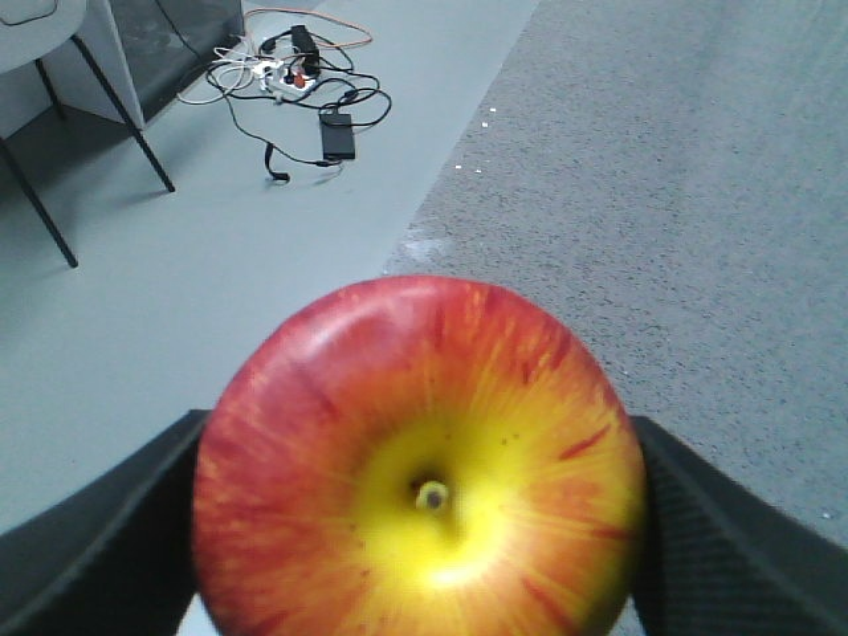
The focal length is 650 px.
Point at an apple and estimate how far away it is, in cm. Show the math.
Location: (422, 469)
Endpoints: (199, 455), (640, 455)
Size in pixels = 640 - 199 = 441 px
Actual size ~ 6.6 cm
Distance from the camera = focal length * actual size / size in pixels = 650 * 6.6 / 441 = 9.7 cm
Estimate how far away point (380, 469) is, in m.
0.10
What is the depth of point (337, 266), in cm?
174.2
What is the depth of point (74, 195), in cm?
184.3
